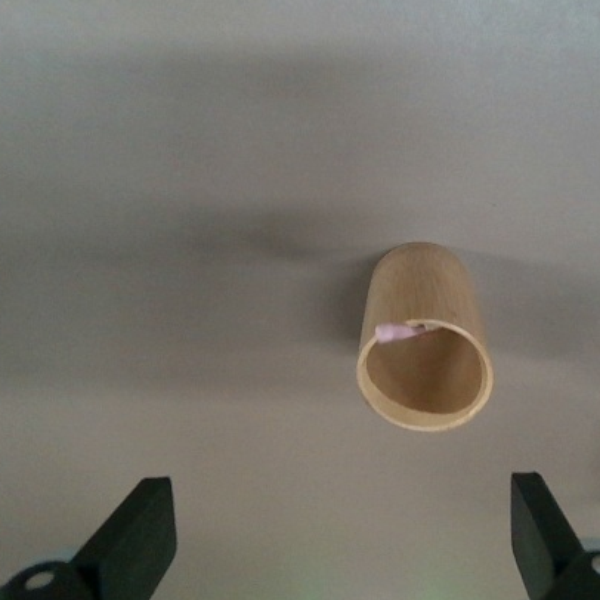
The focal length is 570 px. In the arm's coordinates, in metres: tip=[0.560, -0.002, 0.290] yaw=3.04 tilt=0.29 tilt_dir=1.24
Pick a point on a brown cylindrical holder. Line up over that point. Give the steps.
Brown cylindrical holder: at (427, 382)
Going straight down, the gripper lands at: (389, 207)
Error right in the image ~ 0.029 m
Error up in the image ~ -0.104 m
Image right, in the arm's axes = (cos(yaw), sin(yaw)) = (cos(3.04), sin(3.04)) = (-0.995, 0.101)
Image up, in the arm's axes = (-sin(yaw), cos(yaw)) = (-0.101, -0.995)
Move = error right * image right + error up * image up = 0.029 * (-0.995, 0.101) + (-0.104) * (-0.101, -0.995) = (-0.018, 0.106) m
Goal = tip + move = (0.560, -0.002) + (-0.018, 0.106) = (0.542, 0.104) m
Length of the move = sqrt((-0.018)**2 + 0.106**2) = 0.108 m
Lined up before moving (within 0.02 m)? 0.108 >= 0.02, so no
